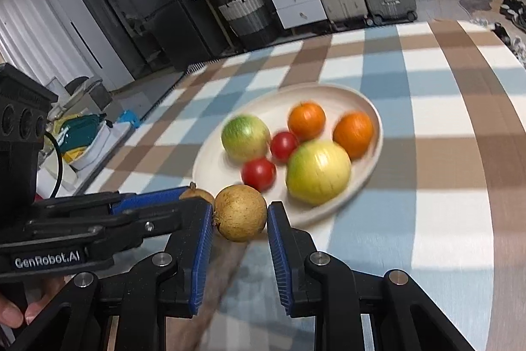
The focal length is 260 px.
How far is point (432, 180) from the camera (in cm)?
17.0
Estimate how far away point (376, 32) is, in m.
0.40
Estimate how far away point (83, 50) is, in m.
3.00
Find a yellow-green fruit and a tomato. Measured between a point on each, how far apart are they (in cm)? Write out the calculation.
Yellow-green fruit: at (318, 174), depth ≈ 18.1 cm
Tomato: at (258, 172), depth ≈ 23.4 cm
Gap across the image ≈ 3.9 cm
Depth gap = 23.4 - 18.1 = 5.3 cm
Straight-line distance = √(gap across the image² + depth gap²) = √(3.9² + 5.3²) = 6.6 cm
